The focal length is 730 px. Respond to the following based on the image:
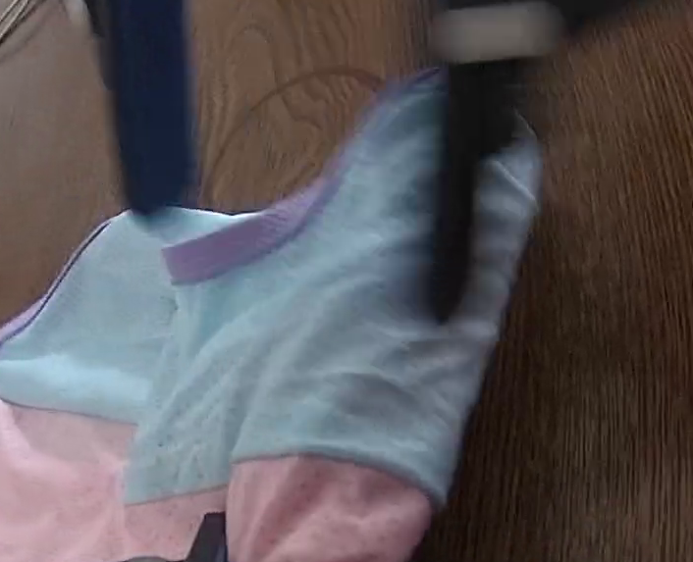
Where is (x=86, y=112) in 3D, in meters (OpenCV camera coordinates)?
(-0.131, -0.089, 0.353)

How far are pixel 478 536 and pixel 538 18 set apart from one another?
0.118 metres

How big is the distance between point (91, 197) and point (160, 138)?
0.646ft

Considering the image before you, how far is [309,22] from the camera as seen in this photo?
0.279 meters

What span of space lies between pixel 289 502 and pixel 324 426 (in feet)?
0.047

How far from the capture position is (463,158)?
98 millimetres

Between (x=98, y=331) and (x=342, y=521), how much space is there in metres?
0.159

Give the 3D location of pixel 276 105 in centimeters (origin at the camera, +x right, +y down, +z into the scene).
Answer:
(-2.5, -6.5, 26.4)

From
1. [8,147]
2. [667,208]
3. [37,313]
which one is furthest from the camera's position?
[8,147]

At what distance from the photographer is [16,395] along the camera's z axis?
257 mm

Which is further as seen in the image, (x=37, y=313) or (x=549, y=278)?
(x=37, y=313)

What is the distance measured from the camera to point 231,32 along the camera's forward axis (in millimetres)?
308

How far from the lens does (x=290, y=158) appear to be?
24.6cm

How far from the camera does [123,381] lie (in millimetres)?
227

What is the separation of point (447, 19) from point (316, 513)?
80 mm

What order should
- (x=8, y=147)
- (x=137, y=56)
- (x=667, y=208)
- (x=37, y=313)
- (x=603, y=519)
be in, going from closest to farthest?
(x=137, y=56) < (x=603, y=519) < (x=667, y=208) < (x=37, y=313) < (x=8, y=147)

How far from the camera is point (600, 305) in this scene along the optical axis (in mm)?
164

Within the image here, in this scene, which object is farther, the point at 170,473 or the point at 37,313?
the point at 37,313

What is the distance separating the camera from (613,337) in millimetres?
160

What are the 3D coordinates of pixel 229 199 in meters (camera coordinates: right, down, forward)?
(-0.041, -0.029, 0.254)

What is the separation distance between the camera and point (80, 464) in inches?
8.78

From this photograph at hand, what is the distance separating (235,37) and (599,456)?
23.5 cm

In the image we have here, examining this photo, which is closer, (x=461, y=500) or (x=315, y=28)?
(x=461, y=500)
